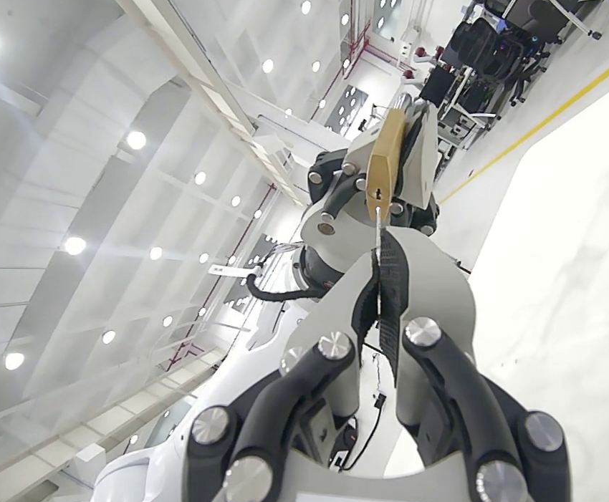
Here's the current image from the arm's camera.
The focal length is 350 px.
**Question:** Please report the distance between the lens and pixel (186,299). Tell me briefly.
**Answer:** Roughly 6.11 m.

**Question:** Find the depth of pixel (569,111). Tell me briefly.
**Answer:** It's about 2.17 m away.

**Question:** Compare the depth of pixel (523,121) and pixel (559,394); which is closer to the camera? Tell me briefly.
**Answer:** Pixel (559,394) is closest.

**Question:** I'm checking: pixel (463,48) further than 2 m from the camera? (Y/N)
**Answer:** Y

